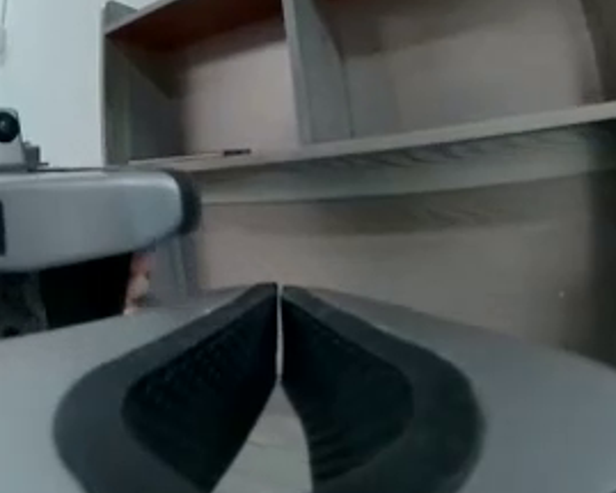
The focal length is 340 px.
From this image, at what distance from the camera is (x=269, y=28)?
0.420 m

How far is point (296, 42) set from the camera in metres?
0.280

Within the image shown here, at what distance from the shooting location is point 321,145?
301 millimetres

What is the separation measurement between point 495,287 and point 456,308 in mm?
54

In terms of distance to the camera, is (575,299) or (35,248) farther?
(575,299)

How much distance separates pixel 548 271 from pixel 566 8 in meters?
0.299

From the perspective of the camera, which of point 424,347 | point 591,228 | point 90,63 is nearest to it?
point 424,347

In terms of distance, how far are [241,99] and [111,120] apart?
0.638 ft

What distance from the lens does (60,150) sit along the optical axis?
768 millimetres

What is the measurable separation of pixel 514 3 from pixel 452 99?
0.136 m

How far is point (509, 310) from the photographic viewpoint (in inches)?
15.97

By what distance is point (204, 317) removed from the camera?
9.7 centimetres

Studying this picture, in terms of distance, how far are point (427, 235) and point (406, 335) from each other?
0.354 metres

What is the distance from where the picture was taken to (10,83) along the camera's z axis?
0.867 m

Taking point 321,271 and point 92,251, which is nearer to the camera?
point 92,251

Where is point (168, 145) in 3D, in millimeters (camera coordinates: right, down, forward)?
(-228, -153, 521)

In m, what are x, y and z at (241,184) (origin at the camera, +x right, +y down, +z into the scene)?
(-0.096, -0.086, 0.493)

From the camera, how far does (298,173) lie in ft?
1.469

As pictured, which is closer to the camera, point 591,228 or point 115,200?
point 115,200

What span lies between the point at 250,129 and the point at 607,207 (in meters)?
0.464

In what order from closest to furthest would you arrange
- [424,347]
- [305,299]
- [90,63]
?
1. [424,347]
2. [305,299]
3. [90,63]

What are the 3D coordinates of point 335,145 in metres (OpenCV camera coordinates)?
(0.025, -0.087, 0.296)

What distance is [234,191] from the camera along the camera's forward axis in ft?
1.651
